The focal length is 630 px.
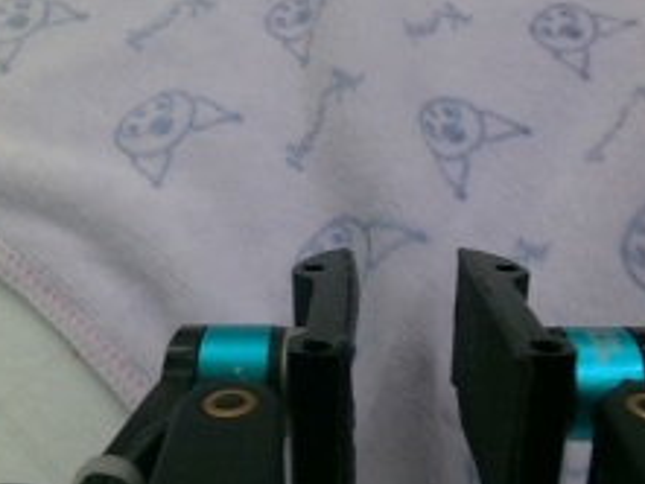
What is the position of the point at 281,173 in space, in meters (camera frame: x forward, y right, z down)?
(0.148, -0.009, -0.016)

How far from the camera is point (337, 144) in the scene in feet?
0.50

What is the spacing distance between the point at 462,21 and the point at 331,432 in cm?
14.0

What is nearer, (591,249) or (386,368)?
(386,368)

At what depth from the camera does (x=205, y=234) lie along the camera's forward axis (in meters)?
0.14

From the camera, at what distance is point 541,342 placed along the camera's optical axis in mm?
75

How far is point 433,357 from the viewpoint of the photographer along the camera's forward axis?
0.10 meters

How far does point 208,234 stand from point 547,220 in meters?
0.07

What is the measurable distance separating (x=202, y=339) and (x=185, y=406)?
0.01 meters

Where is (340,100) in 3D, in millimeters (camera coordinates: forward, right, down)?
(161, 5, -35)

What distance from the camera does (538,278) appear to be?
0.12 m

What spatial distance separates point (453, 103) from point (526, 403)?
0.10 m

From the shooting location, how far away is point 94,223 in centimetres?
14.1

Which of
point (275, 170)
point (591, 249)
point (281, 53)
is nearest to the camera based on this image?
point (591, 249)

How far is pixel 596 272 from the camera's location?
12.0cm

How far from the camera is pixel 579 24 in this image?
179mm

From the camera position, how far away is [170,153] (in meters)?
0.15

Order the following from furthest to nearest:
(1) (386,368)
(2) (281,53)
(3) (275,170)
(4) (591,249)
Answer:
(2) (281,53), (3) (275,170), (4) (591,249), (1) (386,368)

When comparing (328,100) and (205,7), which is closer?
(328,100)

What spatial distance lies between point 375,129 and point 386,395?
7.5 cm

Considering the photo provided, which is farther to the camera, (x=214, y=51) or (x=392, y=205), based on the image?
(x=214, y=51)

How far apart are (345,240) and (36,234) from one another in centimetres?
6.7

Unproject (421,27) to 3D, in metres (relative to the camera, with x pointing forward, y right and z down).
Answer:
(0.178, 0.028, -0.060)
